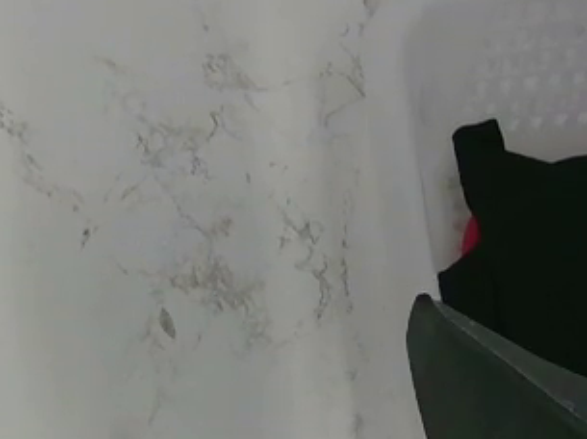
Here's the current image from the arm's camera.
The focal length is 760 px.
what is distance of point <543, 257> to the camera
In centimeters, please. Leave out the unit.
28.1
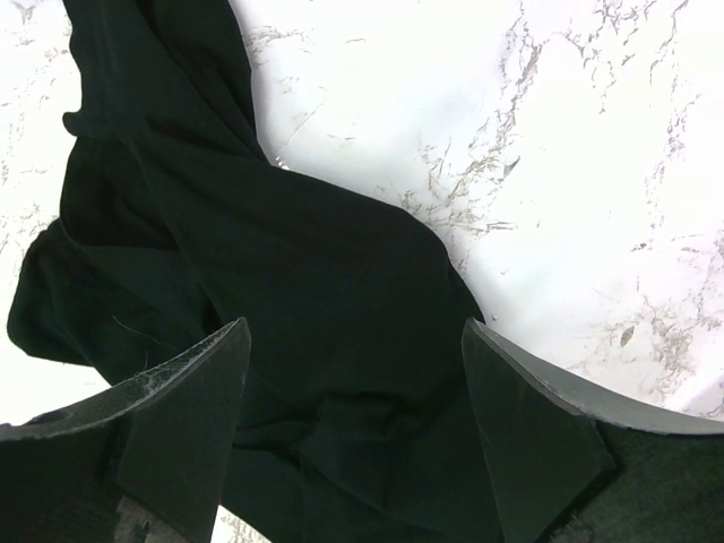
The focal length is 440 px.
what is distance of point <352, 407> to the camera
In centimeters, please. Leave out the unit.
24.6
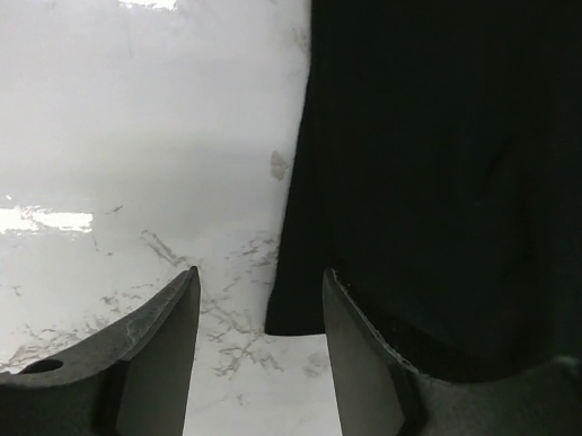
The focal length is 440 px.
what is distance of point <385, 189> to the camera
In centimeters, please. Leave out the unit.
18.4
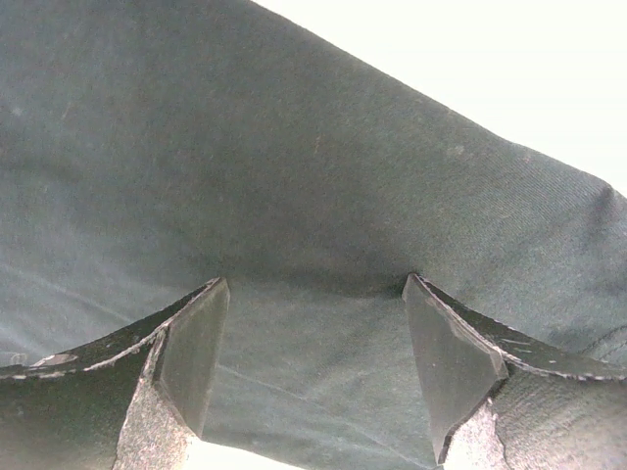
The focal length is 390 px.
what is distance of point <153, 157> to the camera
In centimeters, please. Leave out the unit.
13.2
